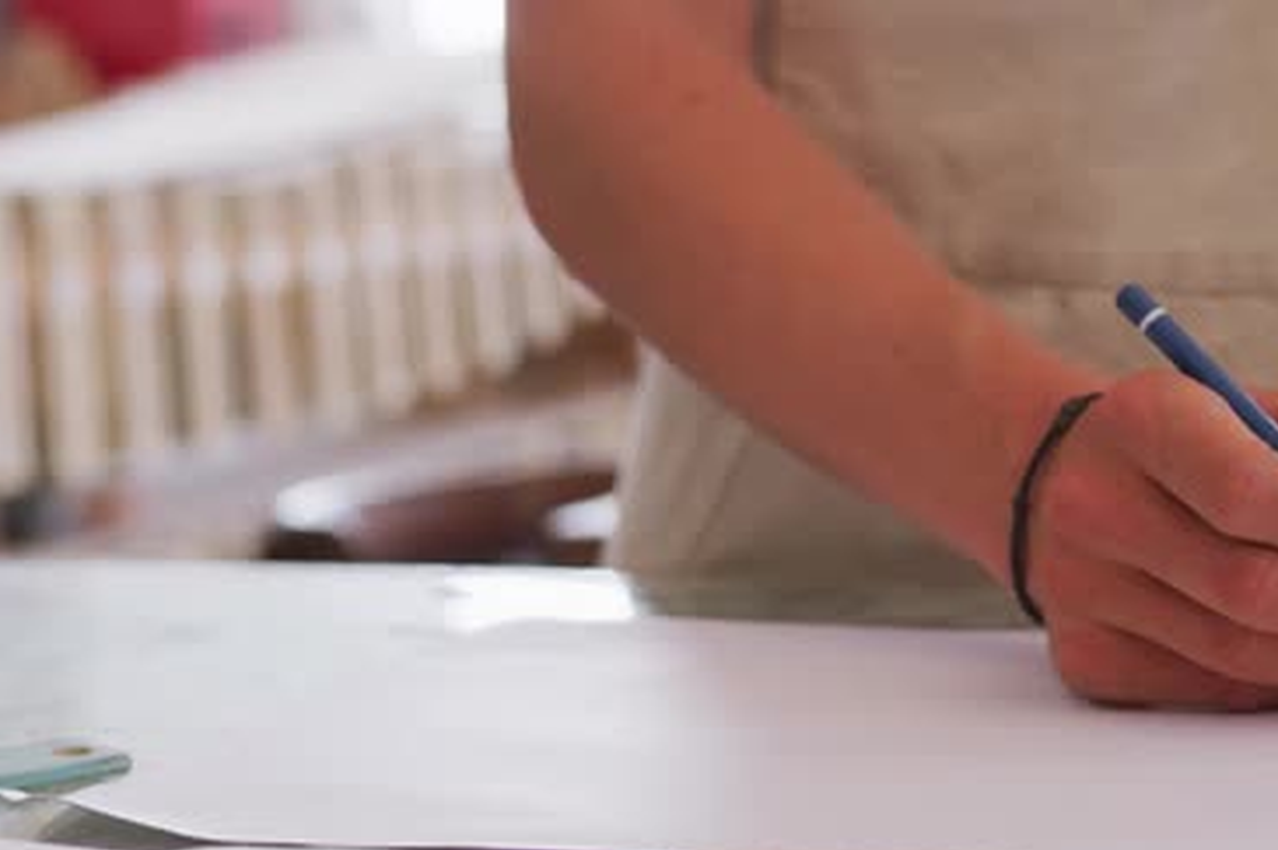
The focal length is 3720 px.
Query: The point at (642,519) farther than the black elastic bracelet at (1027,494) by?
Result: around 32 cm
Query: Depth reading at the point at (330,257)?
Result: around 337 cm
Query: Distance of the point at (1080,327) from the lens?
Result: around 123 cm
